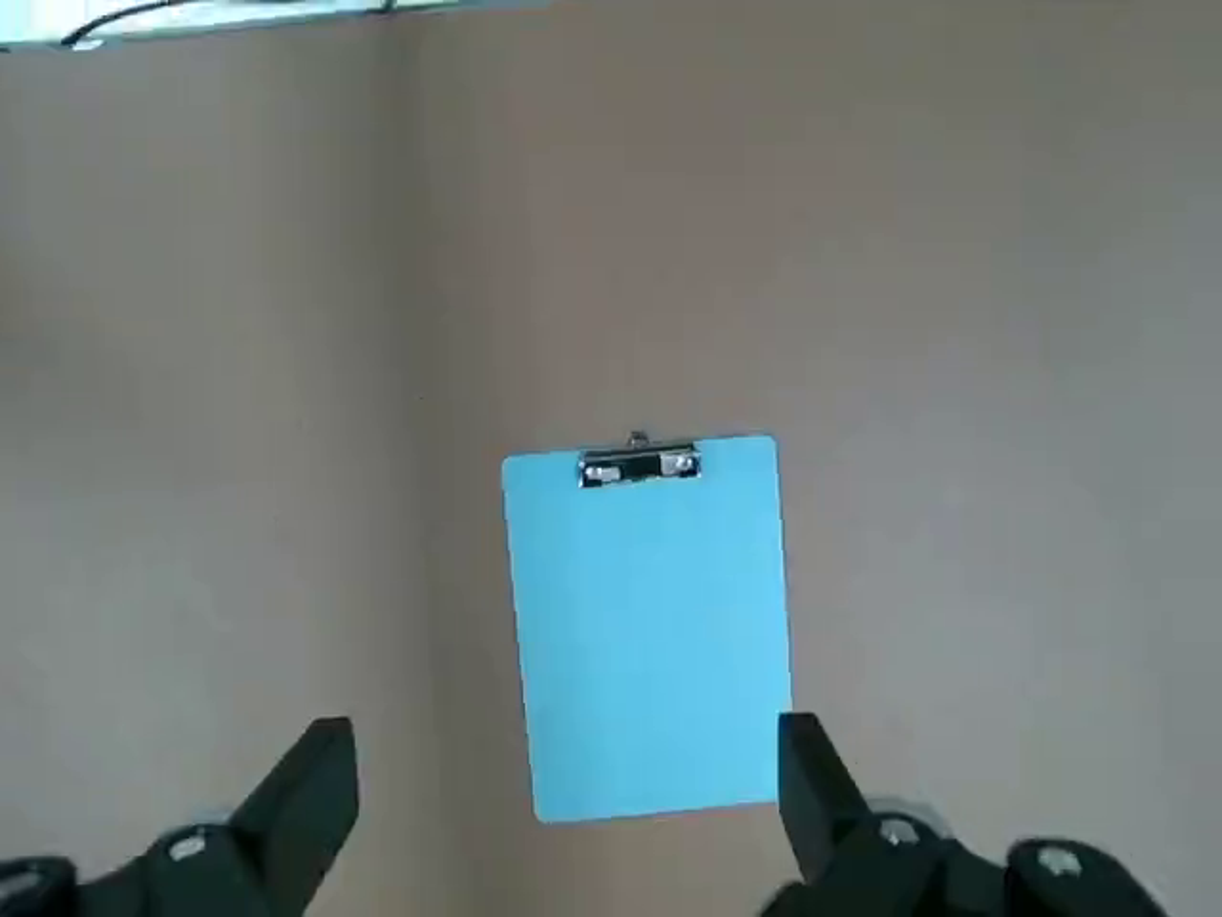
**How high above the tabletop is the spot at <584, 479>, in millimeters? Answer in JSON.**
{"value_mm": 0}

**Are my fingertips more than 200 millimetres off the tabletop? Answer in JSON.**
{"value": true}

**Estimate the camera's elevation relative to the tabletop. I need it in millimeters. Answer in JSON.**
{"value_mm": 592}

